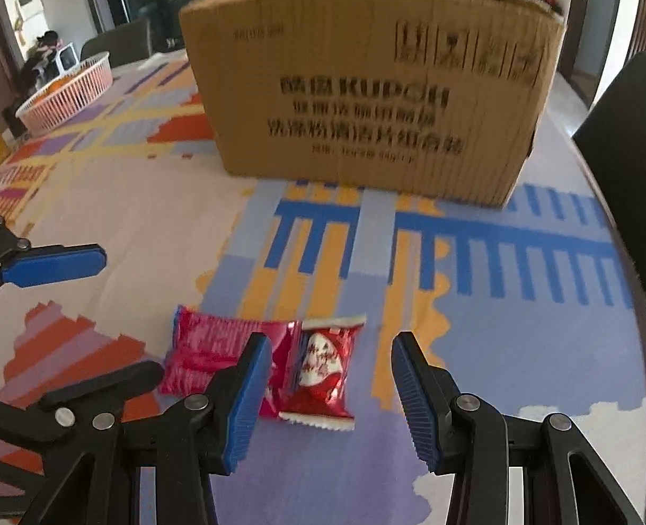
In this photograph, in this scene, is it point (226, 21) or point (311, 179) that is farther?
point (311, 179)

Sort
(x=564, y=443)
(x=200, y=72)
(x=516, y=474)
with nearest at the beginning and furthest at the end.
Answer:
(x=564, y=443)
(x=516, y=474)
(x=200, y=72)

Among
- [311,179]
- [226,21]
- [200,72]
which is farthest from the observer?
[311,179]

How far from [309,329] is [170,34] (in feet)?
6.48

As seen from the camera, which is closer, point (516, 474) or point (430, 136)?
point (516, 474)

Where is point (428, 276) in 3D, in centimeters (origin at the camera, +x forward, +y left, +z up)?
(19.6, -6.5, -0.9)

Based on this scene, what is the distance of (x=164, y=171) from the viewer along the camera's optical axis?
0.29 m

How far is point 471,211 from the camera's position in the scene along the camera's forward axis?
0.737 ft

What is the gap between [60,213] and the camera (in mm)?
278

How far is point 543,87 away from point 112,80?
0.79m

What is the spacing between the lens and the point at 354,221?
22.7cm

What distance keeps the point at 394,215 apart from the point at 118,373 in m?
0.20

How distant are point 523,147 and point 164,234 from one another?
266 millimetres

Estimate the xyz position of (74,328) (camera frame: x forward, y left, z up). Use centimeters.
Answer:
(19.3, 19.0, -5.2)

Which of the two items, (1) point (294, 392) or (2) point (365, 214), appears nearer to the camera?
(1) point (294, 392)

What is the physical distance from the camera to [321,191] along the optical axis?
248mm

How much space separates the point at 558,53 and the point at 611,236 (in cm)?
17.1

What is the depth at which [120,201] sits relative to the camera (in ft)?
0.89

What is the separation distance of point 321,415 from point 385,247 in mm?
115

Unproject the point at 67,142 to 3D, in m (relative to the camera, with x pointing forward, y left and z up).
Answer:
(0.393, 0.428, 0.195)

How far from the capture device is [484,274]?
19.3cm

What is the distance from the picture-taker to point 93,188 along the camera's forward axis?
0.961 ft

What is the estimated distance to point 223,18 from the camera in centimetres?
14.7
